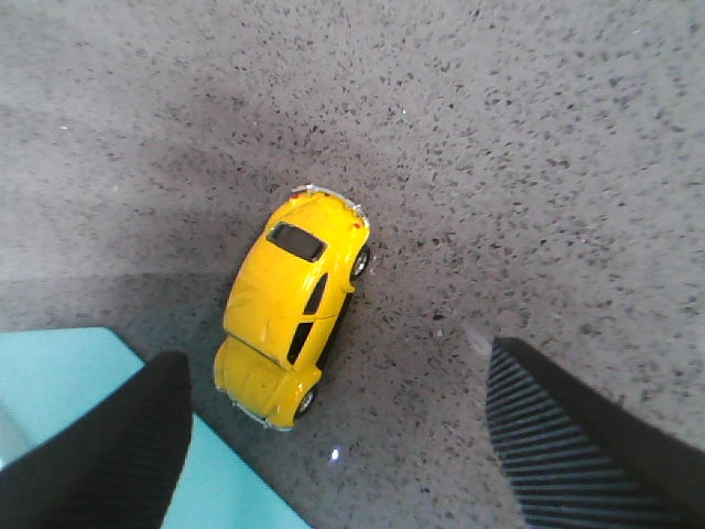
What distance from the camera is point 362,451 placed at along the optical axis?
253 mm

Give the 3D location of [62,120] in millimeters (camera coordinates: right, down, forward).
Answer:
(-181, -74, 340)

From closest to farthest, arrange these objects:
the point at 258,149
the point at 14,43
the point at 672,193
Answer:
the point at 672,193 → the point at 258,149 → the point at 14,43

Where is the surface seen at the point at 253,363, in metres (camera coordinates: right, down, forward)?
(-0.043, 0.053, 0.235)

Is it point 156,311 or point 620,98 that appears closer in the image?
point 620,98

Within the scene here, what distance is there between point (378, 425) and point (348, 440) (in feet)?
0.058

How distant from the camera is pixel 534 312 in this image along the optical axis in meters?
0.220

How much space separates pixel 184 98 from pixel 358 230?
13.9 centimetres

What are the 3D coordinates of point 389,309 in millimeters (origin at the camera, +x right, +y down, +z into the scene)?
(17, 32, 247)

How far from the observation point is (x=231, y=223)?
28.5 cm

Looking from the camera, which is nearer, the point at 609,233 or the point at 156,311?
the point at 609,233

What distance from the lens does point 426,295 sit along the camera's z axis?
240 mm

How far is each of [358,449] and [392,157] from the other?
5.38 inches

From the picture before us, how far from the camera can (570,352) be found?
0.705 feet

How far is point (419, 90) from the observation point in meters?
0.242

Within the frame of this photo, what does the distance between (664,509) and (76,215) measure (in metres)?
0.344

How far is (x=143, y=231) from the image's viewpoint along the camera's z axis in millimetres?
311

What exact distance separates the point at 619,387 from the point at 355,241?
4.60 inches

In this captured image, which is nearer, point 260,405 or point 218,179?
point 260,405

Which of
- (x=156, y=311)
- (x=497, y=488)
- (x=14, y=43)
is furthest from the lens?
(x=14, y=43)

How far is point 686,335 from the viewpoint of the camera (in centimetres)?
19.8

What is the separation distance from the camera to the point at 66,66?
1.112 feet

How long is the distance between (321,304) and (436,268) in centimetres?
5.4
